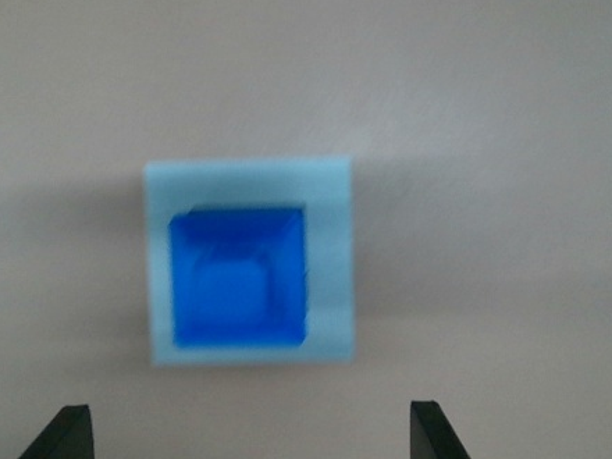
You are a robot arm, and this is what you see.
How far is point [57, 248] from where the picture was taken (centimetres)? Point [57, 248] sits about 31.1 centimetres away.
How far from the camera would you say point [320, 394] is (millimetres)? Close to 321 millimetres.
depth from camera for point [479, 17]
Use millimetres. Around 307 millimetres.
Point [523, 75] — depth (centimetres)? Around 31.0 centimetres.
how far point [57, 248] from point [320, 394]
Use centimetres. About 17.8 centimetres, straight-line.
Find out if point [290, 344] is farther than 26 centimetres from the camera No.
